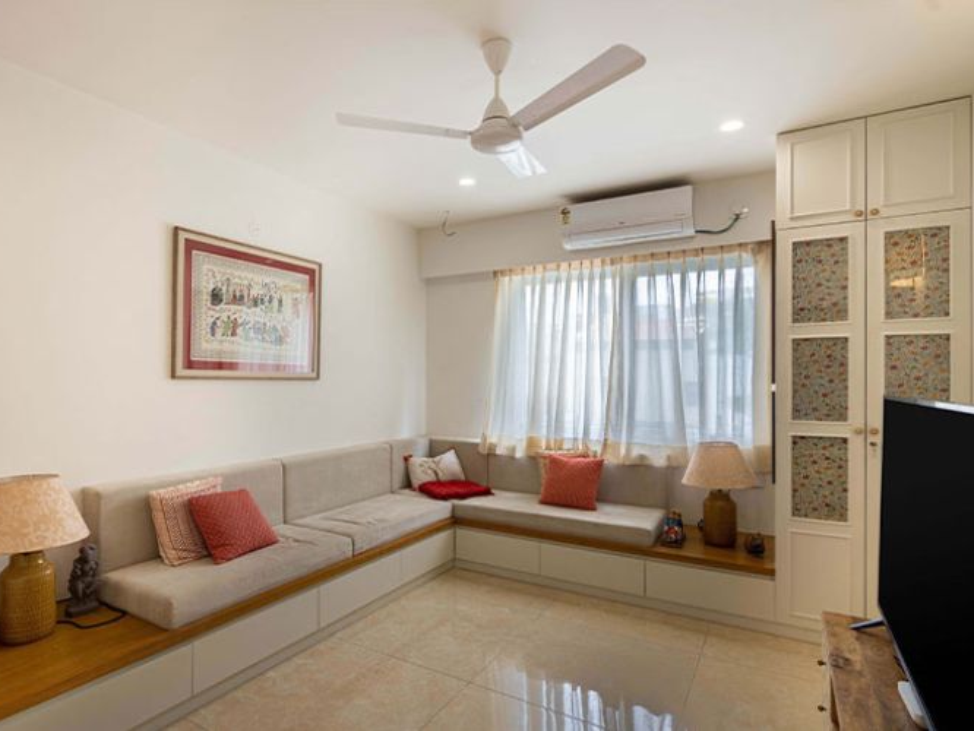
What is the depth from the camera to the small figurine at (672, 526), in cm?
369.5
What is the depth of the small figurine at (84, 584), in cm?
254.9
